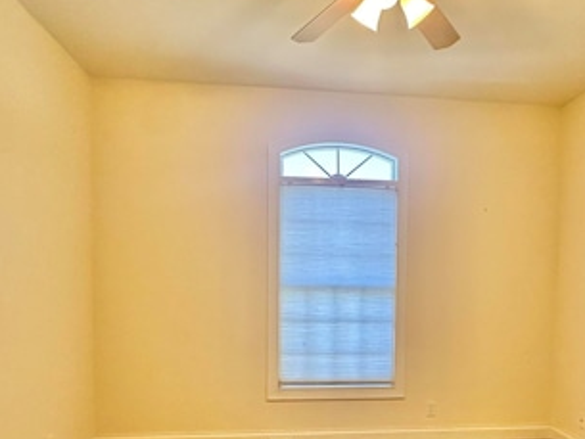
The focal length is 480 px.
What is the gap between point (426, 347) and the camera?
3.64 meters

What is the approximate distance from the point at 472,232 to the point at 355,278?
102 cm

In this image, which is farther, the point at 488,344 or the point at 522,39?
the point at 488,344

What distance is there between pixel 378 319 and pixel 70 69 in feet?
8.95

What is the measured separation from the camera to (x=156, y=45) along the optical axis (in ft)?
10.9

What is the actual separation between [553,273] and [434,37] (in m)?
2.36

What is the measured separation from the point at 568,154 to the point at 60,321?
3908mm

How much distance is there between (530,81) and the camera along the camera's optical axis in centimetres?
350

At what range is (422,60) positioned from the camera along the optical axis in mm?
3267

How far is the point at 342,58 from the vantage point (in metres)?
3.31

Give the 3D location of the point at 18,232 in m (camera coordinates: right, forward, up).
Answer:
(-1.44, 2.79, -0.11)

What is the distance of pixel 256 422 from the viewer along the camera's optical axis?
355 cm

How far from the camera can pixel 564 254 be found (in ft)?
12.0

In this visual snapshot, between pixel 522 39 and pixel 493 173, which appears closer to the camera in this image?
pixel 522 39

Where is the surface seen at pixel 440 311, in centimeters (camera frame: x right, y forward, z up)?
(120, 367, -75)

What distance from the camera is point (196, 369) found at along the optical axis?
3.61 meters

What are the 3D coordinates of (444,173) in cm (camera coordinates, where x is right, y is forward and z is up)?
(123, 384, 34)

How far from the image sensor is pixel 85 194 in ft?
12.1

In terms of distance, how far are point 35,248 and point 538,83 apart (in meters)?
3.49

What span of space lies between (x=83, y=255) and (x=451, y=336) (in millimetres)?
2811
